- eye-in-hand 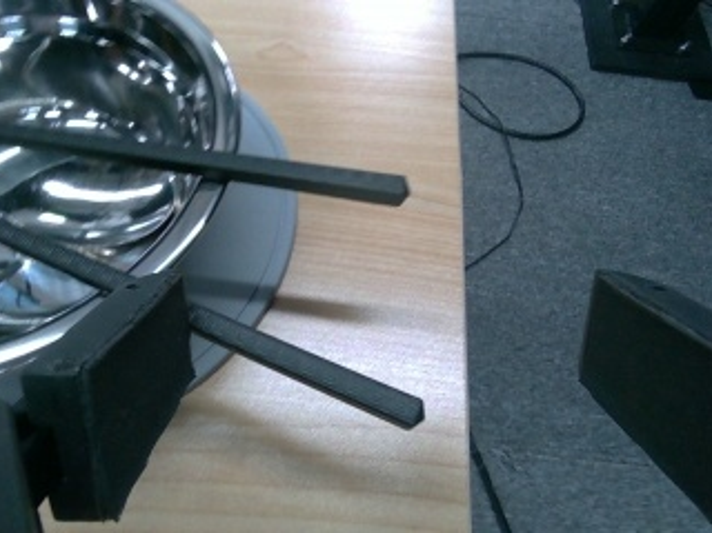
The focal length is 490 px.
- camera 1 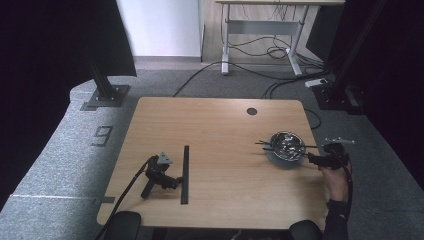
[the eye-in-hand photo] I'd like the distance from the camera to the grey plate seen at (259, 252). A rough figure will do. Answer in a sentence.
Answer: The z-distance from the camera to the grey plate seen at (259, 252) is 0.16 m.
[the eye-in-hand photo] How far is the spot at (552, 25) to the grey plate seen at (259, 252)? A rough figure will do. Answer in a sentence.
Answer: The distance separating the spot at (552, 25) and the grey plate seen at (259, 252) is roughly 1.31 m.
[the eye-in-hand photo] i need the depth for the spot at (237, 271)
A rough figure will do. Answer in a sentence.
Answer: The z-distance from the camera to the spot at (237, 271) is 0.16 m.
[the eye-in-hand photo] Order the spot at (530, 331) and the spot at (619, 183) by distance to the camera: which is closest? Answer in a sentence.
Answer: Measured from the camera, the closer of the spot at (530, 331) and the spot at (619, 183) is the spot at (530, 331).
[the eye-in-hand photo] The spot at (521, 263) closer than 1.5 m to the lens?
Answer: yes
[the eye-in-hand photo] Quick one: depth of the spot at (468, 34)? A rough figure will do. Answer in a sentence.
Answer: The distance between the camera and the spot at (468, 34) comes out to 1.18 m.
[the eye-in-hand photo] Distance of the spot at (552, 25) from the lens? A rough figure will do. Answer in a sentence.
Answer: In camera coordinates, the spot at (552, 25) has a depth of 1.21 m.
